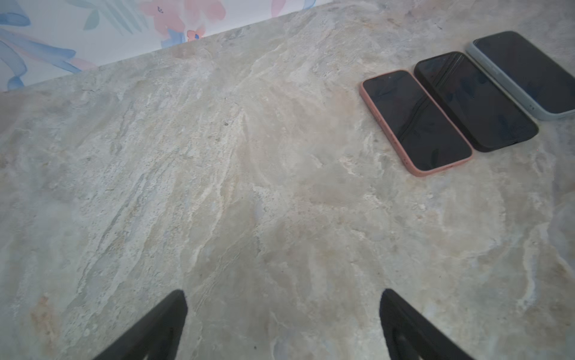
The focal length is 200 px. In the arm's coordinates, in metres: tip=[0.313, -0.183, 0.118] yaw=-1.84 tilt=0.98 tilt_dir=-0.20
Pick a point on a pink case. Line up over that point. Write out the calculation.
Pink case: pixel (417, 123)
Going straight down, the gripper lands at: (291, 303)
Error right in the picture ≈ 0.163 m
Error up in the picture ≈ 0.181 m
Picture right, in the arm's axes = (cos(yaw), sin(yaw)) = (cos(-1.84), sin(-1.84)) = (-0.266, -0.964)
Picture up, in the arm's axes = (-sin(yaw), cos(yaw)) = (0.964, -0.266)
Move = error right × picture right + error up × picture up = 0.163 × (-0.266, -0.964) + 0.181 × (0.964, -0.266) = (0.131, -0.205) m
New position = tip + move = (0.313, -0.183) + (0.131, -0.205) = (0.444, -0.388) m
Distance to move = √(0.131² + (-0.205)²) = 0.243 m
Lined up before the move (within 0.02 m)? 0.243 ≥ 0.02, so no
